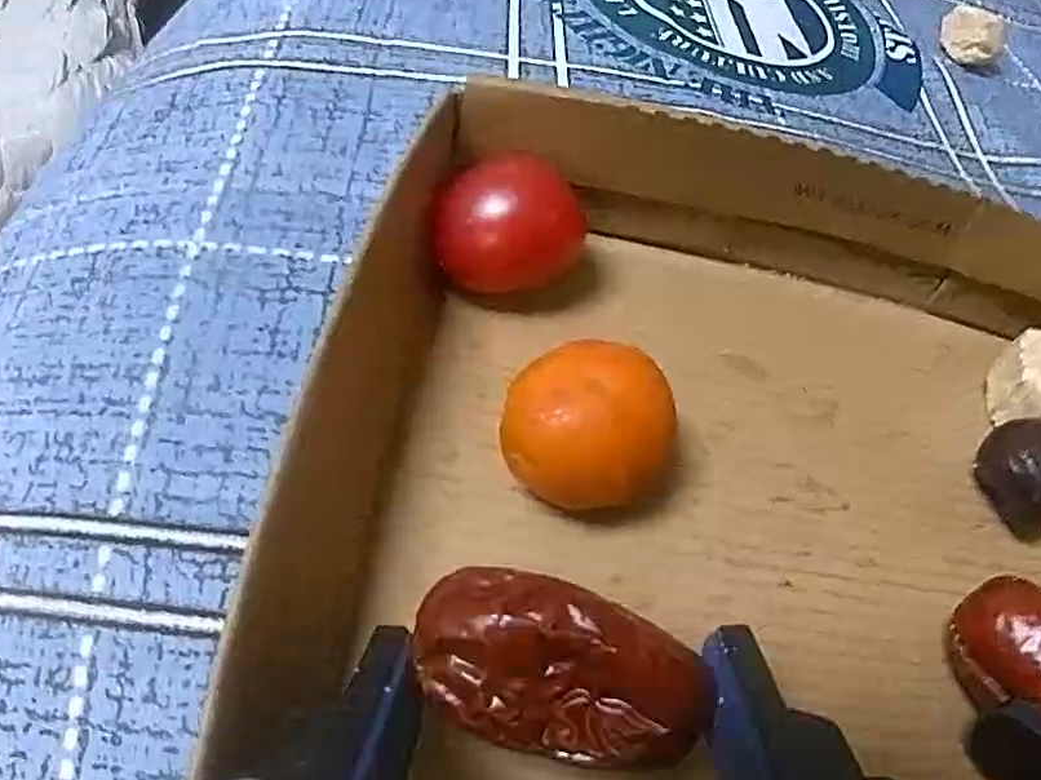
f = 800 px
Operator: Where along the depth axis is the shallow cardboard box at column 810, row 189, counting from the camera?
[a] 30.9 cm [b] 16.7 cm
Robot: b
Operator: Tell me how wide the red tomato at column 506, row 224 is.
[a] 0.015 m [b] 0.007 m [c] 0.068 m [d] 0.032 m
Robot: d
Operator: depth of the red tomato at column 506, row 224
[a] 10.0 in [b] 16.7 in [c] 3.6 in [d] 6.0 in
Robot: d
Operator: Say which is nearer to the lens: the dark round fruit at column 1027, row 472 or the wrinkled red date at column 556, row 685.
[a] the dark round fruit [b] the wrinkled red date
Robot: b
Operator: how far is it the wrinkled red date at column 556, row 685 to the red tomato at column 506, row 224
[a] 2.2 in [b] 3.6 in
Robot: b
